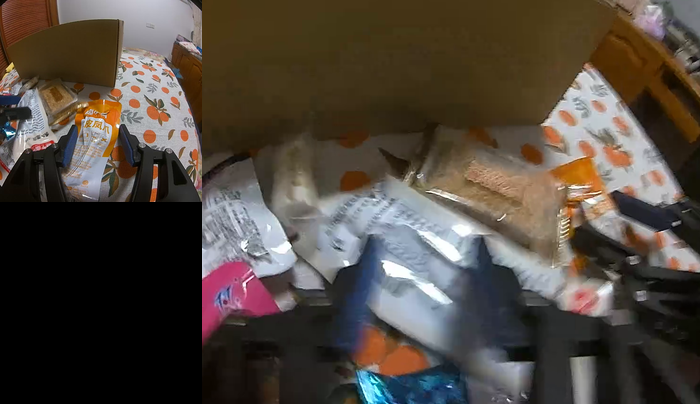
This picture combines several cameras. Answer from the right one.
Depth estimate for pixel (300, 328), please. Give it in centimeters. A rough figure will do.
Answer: 7 cm
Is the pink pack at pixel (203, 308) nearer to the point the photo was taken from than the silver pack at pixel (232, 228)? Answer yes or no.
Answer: Yes
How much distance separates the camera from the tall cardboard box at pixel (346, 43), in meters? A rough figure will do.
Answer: 0.11 m
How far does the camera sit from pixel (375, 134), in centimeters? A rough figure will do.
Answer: 18 cm
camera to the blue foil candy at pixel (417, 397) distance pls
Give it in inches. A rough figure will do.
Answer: 4 in
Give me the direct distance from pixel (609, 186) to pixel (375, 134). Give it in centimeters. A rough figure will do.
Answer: 20 cm
